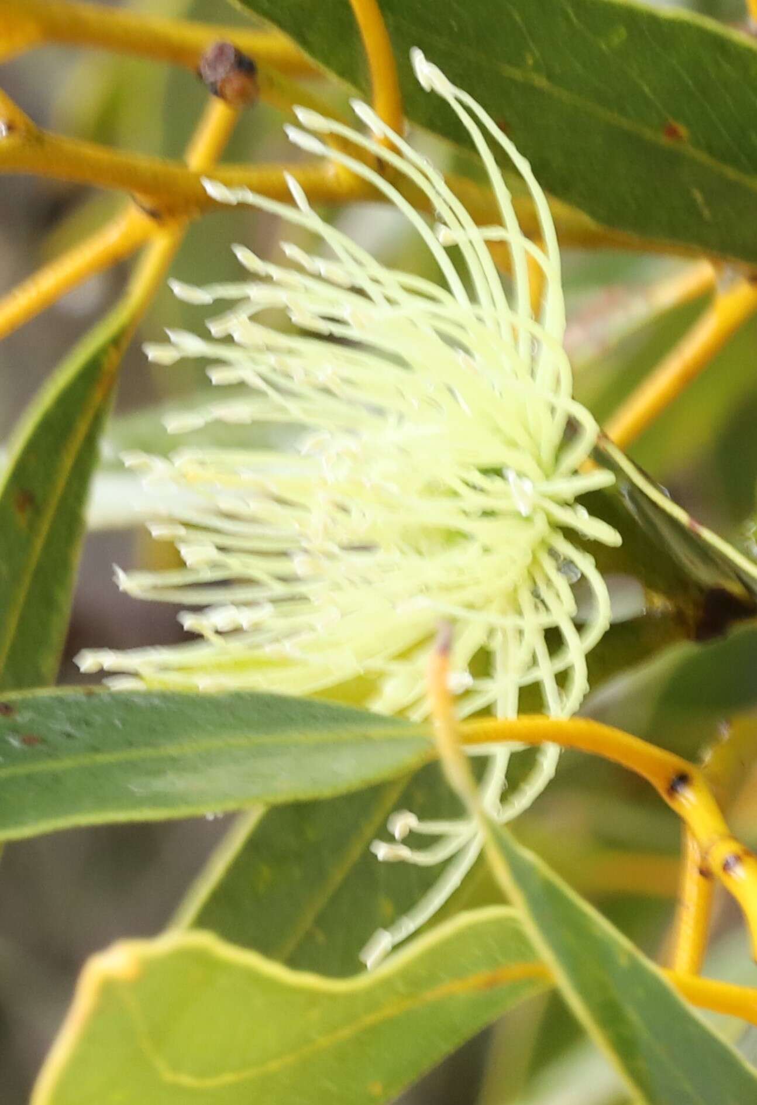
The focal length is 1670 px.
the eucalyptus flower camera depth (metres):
0.094
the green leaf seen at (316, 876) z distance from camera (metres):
0.103
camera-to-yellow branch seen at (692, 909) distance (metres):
0.082
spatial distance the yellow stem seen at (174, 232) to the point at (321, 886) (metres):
0.040
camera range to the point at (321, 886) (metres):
0.103
